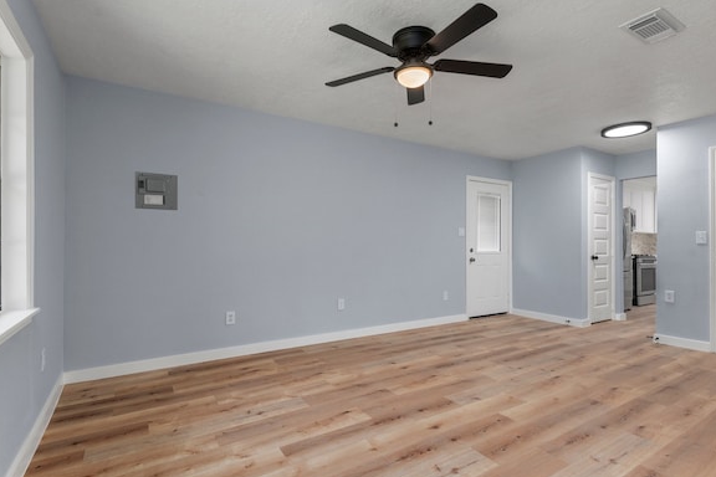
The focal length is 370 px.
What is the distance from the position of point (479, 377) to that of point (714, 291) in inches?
114

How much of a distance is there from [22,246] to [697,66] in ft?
15.3

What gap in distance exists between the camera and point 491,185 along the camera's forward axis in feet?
19.5

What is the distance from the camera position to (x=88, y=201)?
10.2ft

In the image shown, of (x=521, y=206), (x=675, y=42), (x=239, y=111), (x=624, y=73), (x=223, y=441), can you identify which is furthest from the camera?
(x=521, y=206)

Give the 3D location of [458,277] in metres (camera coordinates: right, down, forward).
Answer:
(1.48, 0.58, 5.45)

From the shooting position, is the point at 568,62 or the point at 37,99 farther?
the point at 568,62

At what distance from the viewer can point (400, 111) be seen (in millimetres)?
3867

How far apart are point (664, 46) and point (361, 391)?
10.8ft

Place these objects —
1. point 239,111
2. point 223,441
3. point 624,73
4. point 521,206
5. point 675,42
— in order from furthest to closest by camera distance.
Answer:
point 521,206 > point 239,111 > point 624,73 > point 675,42 > point 223,441

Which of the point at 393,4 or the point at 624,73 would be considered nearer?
the point at 393,4

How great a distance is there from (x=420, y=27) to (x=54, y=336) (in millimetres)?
3233

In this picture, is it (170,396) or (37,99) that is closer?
(37,99)

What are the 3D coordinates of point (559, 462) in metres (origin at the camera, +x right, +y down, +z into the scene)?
(1.05, 1.17, 1.91)

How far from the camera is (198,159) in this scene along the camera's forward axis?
3.56 m

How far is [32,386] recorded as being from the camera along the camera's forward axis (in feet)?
6.78

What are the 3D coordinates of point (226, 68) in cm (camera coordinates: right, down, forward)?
(-104, -134, 296)

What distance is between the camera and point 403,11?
2205 mm

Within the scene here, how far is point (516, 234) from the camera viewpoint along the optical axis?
6040 millimetres

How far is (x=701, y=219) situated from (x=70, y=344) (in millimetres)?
6210

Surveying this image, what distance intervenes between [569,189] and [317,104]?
3.84 metres

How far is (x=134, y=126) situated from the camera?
130 inches

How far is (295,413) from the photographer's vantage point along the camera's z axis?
248 cm
